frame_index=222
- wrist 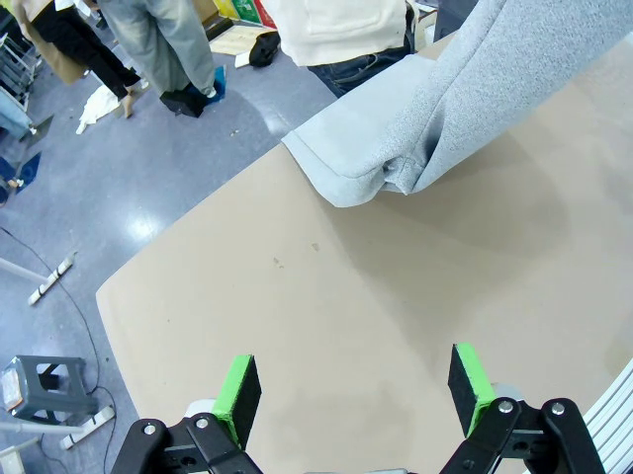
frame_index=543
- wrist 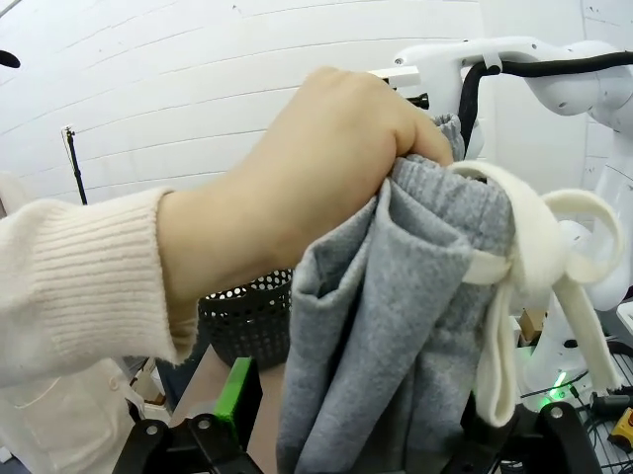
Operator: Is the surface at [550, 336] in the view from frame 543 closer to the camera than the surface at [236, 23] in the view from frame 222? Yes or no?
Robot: Yes
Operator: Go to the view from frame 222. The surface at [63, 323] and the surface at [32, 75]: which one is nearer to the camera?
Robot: surface at [63, 323]
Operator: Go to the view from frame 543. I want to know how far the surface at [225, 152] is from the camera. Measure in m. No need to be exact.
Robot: 1.7
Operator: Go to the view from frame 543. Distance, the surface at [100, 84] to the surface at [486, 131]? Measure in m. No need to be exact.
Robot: 2.1
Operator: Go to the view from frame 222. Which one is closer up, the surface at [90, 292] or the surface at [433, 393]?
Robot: surface at [433, 393]
